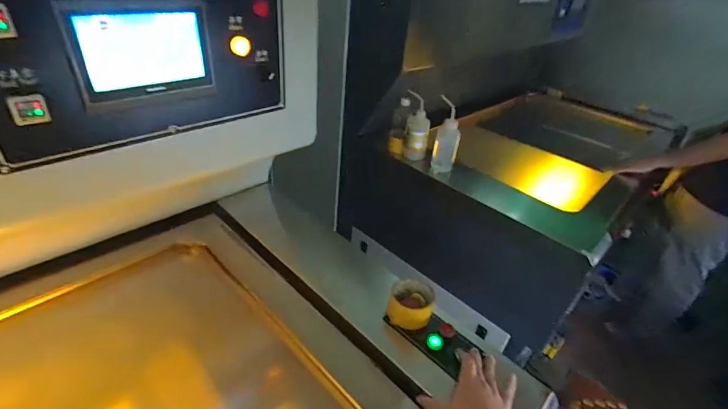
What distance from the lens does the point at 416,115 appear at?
1.20 meters

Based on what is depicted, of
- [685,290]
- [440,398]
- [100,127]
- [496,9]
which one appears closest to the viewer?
[100,127]

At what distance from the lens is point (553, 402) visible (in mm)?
620

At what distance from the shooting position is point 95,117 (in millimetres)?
515

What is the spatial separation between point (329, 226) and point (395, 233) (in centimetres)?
30.4

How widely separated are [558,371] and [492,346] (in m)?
0.21

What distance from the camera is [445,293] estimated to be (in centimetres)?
131.9

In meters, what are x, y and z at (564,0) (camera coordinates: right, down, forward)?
(0.846, -0.859, 1.584)

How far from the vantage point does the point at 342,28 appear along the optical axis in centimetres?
121.1

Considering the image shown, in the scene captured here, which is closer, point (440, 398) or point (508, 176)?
point (440, 398)

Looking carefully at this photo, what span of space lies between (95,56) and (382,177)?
3.332 feet

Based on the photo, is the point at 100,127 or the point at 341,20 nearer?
the point at 100,127

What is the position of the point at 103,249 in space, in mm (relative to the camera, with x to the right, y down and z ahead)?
(-596, 104, 860)

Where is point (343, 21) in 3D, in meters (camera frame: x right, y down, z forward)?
(-0.065, -0.583, 1.193)

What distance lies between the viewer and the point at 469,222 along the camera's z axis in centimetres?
119.6

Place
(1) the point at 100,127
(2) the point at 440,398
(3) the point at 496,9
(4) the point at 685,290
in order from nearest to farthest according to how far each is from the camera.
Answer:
(1) the point at 100,127 → (2) the point at 440,398 → (3) the point at 496,9 → (4) the point at 685,290

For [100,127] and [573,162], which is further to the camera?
[573,162]

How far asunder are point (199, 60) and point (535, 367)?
1264 mm

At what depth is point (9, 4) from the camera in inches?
16.05

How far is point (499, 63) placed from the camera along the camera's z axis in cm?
160.9

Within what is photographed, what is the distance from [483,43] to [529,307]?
106.2 centimetres

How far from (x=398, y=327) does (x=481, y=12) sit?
1.30m

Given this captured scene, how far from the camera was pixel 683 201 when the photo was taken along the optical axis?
163.1 centimetres
